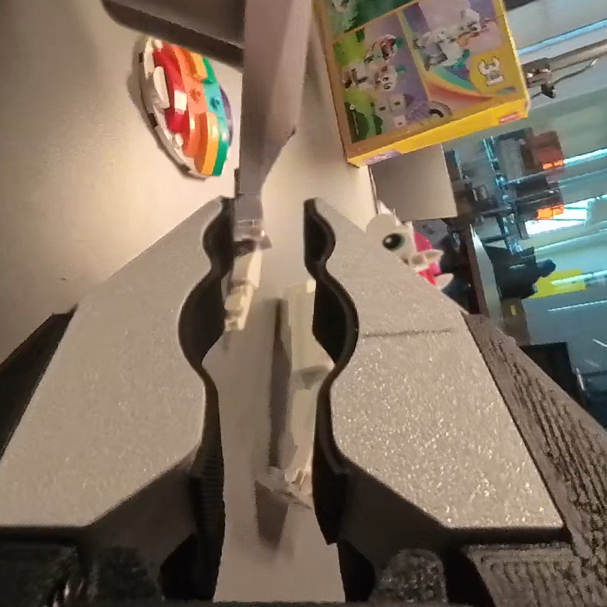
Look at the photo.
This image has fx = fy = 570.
Query: depth of the rainbow plate seen at x=188, y=105
Result: About 21.9 centimeters.
Query: depth of the spot at x=164, y=330
Result: About 9.2 centimeters.
Query: depth of the yellow lego box seen at x=416, y=32
Result: About 44.2 centimeters.
Query: depth of the spot at x=360, y=581
Result: About 28.6 centimeters.
Query: depth of the spot at x=499, y=470
Result: About 7.4 centimeters.
Query: depth of the spot at x=194, y=424
Result: About 7.7 centimeters.
